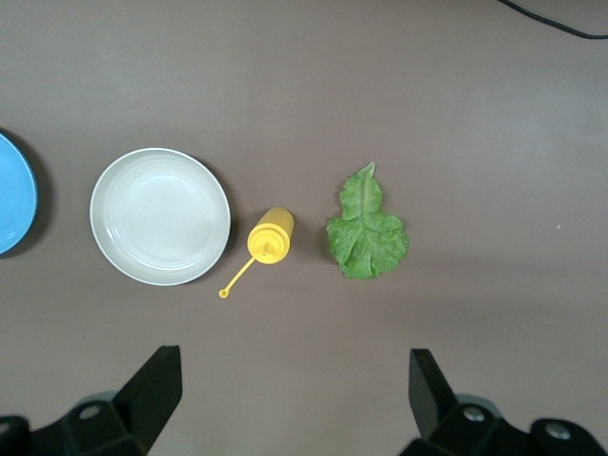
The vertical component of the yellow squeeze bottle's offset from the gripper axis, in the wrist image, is 3 mm up.
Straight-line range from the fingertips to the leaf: 415 mm.
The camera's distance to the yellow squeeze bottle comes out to 431 mm.
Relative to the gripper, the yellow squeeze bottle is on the left.
